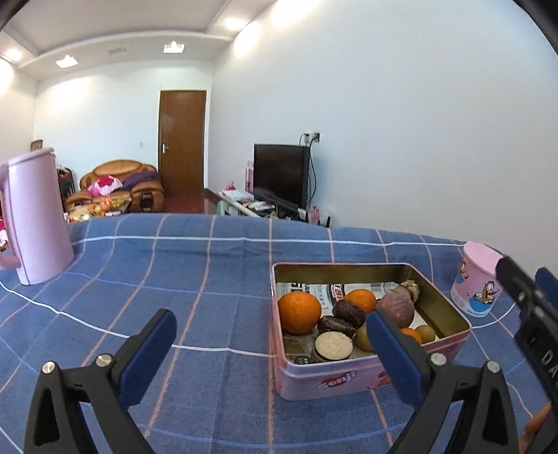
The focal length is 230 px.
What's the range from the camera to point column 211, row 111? 376.2 centimetres
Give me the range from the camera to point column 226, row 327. 22.1 centimetres
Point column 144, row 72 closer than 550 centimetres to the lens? yes
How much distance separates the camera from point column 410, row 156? 101.1 centimetres
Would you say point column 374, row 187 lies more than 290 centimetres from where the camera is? no
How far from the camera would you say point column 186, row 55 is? 308.7 centimetres
